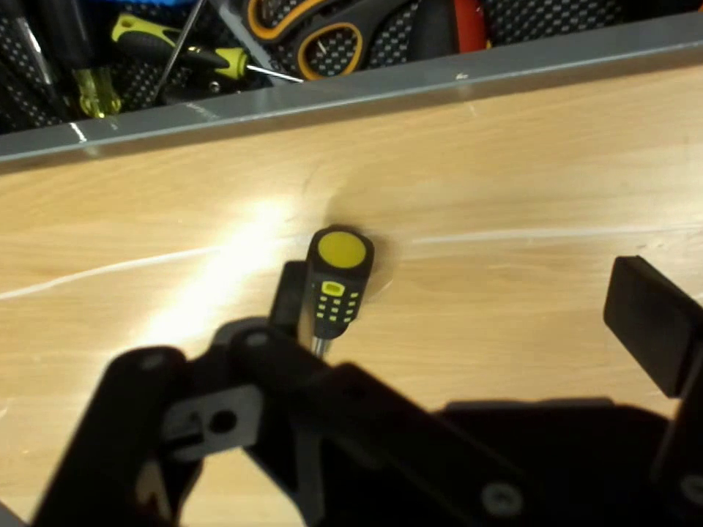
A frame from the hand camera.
lens-to-spot at column 97, row 172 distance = 304 millimetres
distant one of the spot at column 351, row 422, the spot at column 562, row 102 = the spot at column 562, row 102
the spot at column 23, row 309 vs the spot at column 489, row 489 depth delta = 310 millimetres
depth at the spot at column 381, row 347 = 352 millimetres
camera-to-spot at column 32, row 68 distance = 398 millimetres
